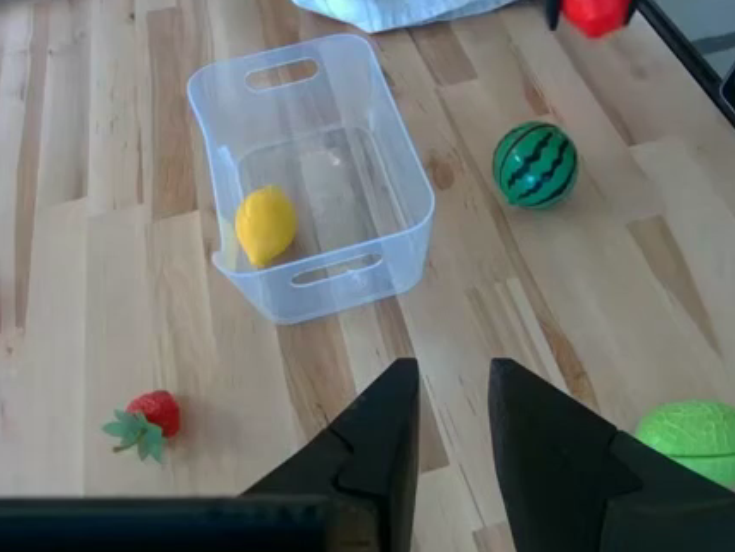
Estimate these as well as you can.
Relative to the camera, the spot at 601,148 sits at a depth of 45 cm.
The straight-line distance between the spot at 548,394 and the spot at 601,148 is 42 cm.
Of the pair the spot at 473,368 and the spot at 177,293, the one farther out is the spot at 177,293.
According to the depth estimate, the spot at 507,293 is 39 cm from the camera.
